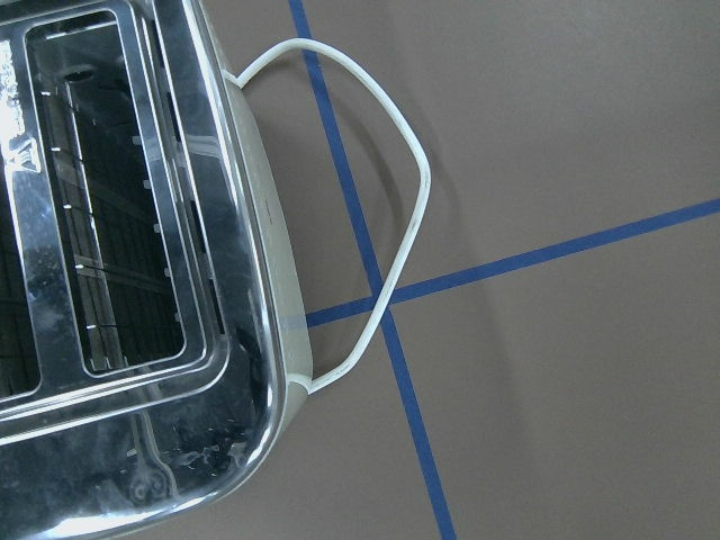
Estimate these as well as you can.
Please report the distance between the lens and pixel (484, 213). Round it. Depth: 38 cm.
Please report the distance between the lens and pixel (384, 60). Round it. Depth: 39 cm.
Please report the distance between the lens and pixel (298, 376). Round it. Depth: 28 cm.
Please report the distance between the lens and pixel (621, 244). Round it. Depth: 38 cm.
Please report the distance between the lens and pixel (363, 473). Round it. Depth: 36 cm.
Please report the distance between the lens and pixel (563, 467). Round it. Depth: 36 cm.
